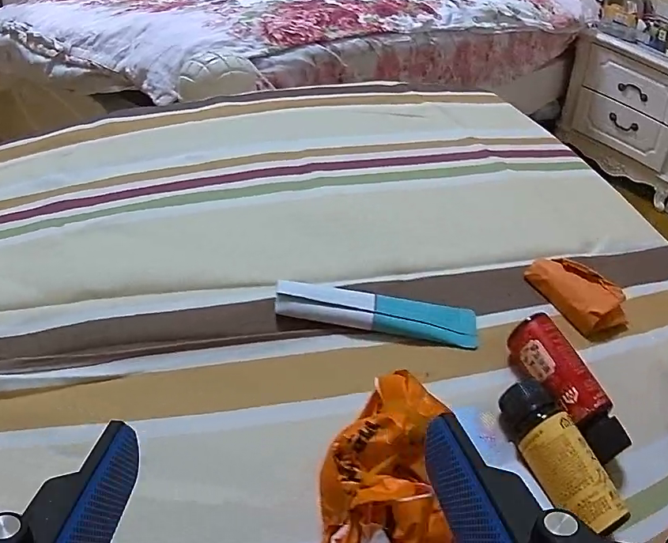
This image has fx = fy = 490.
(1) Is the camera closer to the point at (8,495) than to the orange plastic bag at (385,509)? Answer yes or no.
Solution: No.
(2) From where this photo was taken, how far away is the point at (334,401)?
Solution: 18.7 cm.
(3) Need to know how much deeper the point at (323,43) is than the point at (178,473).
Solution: 51.3 cm.
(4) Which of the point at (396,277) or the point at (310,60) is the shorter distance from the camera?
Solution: The point at (396,277).
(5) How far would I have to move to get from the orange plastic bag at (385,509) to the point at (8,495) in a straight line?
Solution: 14.1 cm.
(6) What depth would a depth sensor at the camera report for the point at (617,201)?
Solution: 32.0 cm.
